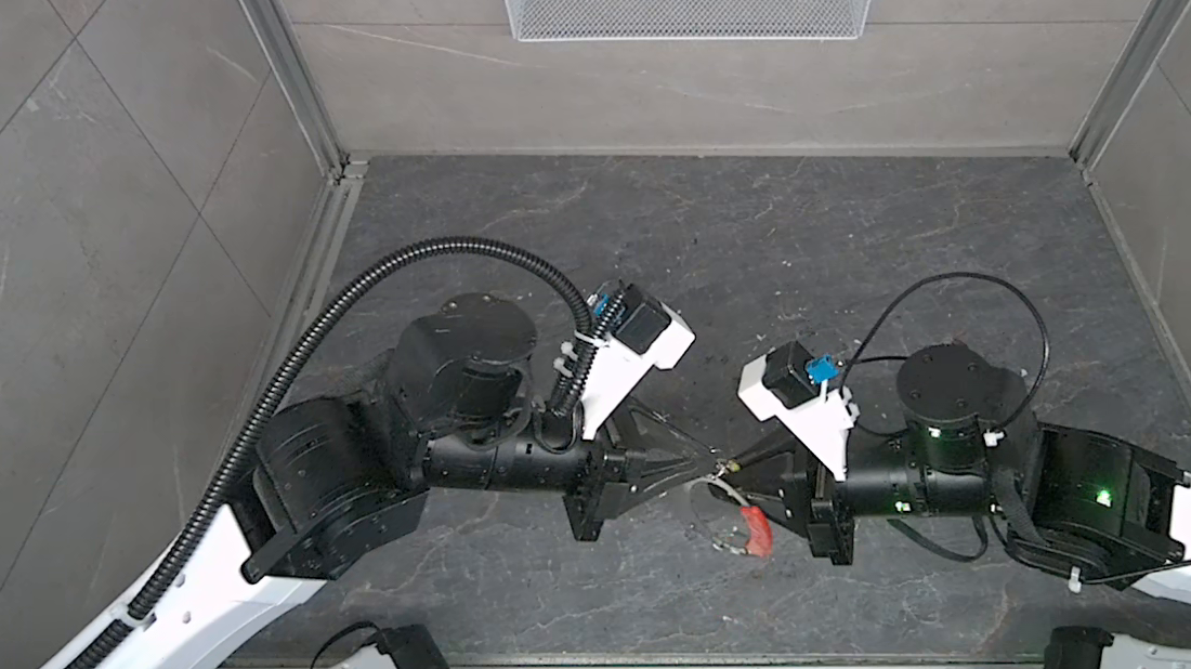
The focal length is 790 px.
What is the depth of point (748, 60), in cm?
112.8
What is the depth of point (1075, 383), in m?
0.987
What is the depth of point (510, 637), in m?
0.801
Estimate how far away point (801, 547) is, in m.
0.857
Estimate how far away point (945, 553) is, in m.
0.560
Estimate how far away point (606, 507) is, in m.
0.467
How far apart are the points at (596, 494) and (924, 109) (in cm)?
92.6
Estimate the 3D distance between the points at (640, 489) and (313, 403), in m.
0.209
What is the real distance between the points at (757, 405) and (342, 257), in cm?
79.9
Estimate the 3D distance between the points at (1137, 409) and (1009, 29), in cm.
52.3
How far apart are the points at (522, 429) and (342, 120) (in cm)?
91.3
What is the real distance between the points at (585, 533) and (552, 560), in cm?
42.3
